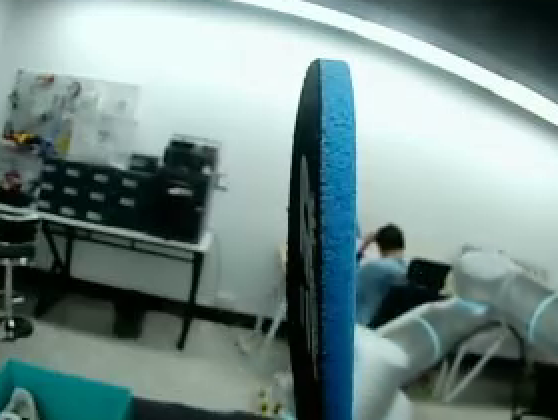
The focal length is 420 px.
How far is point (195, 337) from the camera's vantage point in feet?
9.835

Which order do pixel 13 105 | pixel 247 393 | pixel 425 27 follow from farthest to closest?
pixel 13 105 → pixel 425 27 → pixel 247 393

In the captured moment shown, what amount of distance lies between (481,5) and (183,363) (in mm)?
3377

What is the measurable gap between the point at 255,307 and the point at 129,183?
1.390 metres

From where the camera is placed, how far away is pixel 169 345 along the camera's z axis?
2784 mm

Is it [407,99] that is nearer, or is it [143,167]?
[143,167]

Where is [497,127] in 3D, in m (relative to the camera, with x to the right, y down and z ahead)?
(1.843, -0.788, 3.282)

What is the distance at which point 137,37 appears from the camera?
3.013 m

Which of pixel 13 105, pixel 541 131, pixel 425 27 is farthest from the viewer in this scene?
pixel 541 131

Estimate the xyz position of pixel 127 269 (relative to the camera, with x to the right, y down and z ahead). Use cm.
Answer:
(-122.6, 42.9, 321.8)

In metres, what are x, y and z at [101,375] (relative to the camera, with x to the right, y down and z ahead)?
(-1.080, 0.910, 2.198)

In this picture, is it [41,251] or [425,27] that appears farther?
[41,251]

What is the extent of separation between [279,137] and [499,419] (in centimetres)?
271.9

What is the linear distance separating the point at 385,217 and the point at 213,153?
1436 mm

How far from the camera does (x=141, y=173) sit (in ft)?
8.979

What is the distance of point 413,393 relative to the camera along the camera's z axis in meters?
2.779

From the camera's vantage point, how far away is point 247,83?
3.099m

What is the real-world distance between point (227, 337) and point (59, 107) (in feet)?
7.499

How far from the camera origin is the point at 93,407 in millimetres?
726

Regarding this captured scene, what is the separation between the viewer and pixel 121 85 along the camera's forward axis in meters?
3.017

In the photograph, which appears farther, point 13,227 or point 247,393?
point 247,393

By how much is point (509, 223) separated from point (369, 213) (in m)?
1.330

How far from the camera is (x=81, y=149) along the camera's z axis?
271.6 cm
